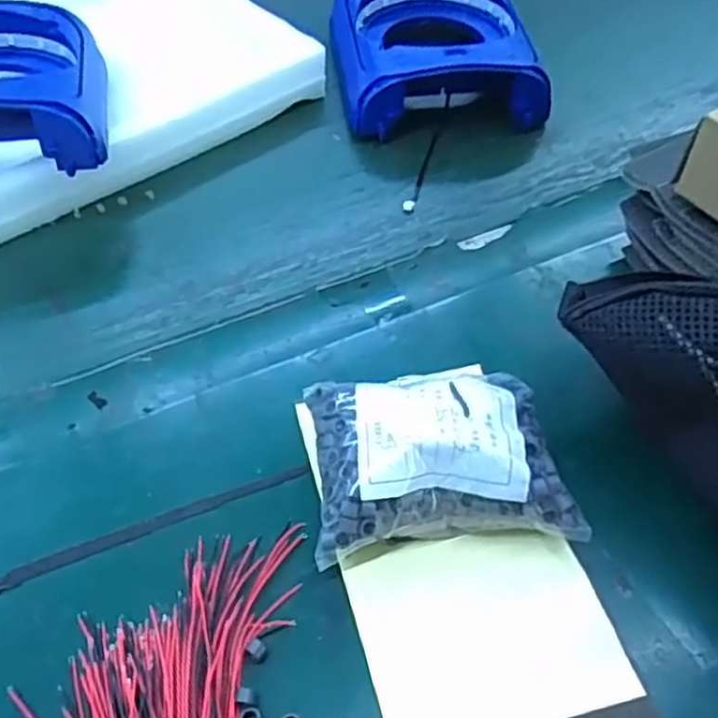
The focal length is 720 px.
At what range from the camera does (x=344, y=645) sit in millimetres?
347

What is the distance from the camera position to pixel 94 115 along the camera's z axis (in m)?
0.524

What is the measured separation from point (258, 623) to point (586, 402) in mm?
228

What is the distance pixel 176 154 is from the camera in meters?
0.596

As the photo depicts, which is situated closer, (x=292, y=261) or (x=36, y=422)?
(x=36, y=422)

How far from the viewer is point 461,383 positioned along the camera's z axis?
15.46 inches

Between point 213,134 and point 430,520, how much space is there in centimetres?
39.0

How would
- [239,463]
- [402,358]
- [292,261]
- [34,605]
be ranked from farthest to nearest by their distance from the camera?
[292,261] > [402,358] > [239,463] > [34,605]

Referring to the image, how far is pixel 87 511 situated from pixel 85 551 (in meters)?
0.024

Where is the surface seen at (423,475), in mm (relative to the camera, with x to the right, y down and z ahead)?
(33, 59, 367)

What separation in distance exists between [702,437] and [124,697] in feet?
1.018

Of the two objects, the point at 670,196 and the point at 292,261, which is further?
the point at 292,261

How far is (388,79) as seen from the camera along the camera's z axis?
0.605m

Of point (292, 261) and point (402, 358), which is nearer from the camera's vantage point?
point (402, 358)

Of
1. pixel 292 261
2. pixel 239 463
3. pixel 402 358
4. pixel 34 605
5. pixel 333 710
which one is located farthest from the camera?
pixel 292 261

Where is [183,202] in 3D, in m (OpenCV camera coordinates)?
(-0.142, -0.125, 0.589)

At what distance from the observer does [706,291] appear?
36.0 cm

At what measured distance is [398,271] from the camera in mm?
527

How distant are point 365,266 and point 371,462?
0.206 m

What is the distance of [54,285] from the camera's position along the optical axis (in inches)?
20.73

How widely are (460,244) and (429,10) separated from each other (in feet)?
0.924

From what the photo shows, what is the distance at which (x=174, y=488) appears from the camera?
40.8 centimetres

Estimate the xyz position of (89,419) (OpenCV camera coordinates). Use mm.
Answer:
(-166, 37, 436)
